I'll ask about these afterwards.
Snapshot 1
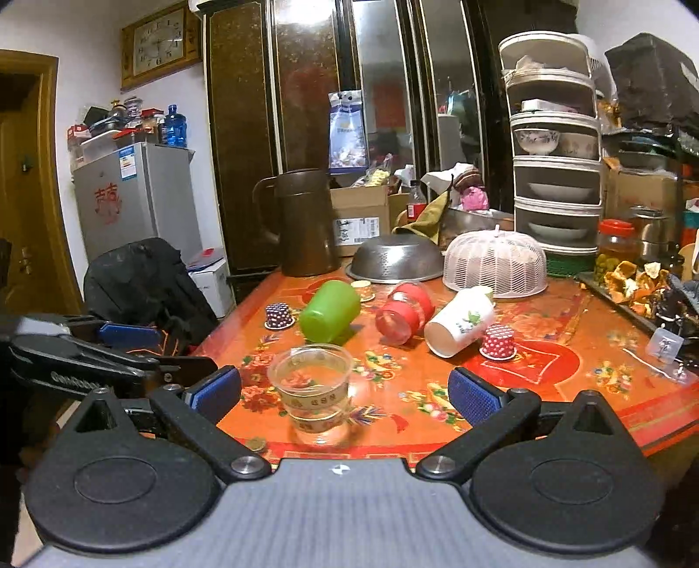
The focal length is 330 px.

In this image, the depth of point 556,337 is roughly 15.7 inches.
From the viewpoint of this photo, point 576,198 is 22.0 inches away.
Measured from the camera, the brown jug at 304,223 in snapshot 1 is 29.7 inches away.
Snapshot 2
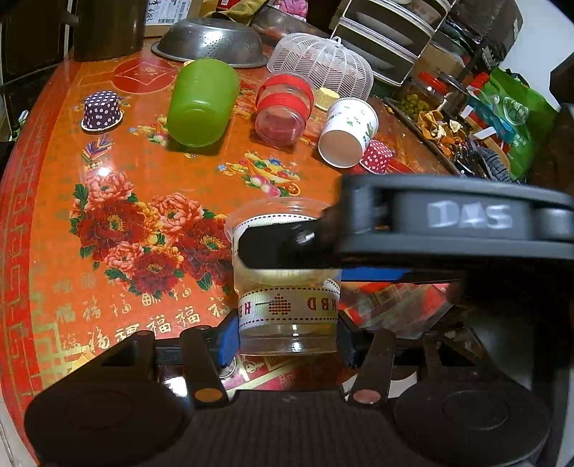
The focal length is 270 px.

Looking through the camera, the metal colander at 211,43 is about 14.0 inches away.
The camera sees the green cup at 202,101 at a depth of 7.7 inches.
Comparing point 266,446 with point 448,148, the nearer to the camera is point 266,446.
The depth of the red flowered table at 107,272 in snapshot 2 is 5.9 inches.
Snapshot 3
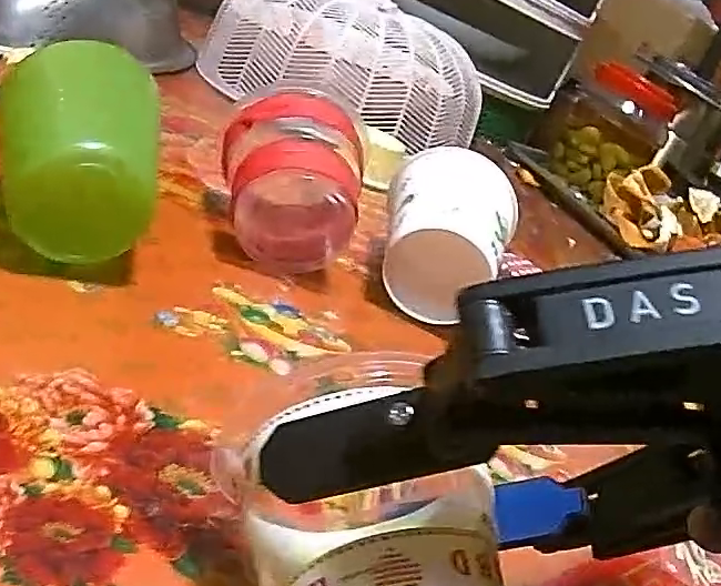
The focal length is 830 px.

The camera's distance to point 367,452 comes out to 6.4 inches.
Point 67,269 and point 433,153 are 7.9 inches apart.
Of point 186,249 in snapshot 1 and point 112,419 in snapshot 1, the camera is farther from point 186,249 in snapshot 1.
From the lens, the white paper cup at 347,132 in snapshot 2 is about 10.1 inches away.
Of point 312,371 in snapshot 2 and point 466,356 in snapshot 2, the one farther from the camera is point 312,371 in snapshot 2.
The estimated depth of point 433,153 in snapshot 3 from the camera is 16.8 inches.
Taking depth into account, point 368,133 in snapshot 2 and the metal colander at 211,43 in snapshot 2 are 13.4 inches apart.
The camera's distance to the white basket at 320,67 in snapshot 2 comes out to 14.9 inches.
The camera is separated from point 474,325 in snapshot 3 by 5.4 inches.
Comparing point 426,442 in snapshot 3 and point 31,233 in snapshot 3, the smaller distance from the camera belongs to point 426,442 in snapshot 3.
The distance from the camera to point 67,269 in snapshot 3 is 12.2 inches.
